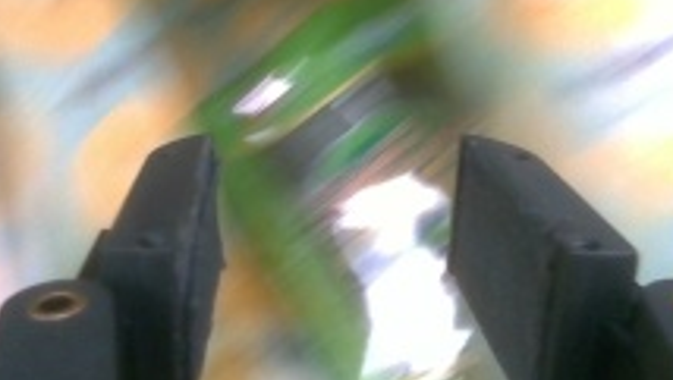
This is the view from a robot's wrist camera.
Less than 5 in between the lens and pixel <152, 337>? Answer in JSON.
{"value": true}

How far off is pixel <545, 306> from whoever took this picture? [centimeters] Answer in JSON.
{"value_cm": 7.8}

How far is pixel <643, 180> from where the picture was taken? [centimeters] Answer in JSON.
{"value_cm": 23.4}

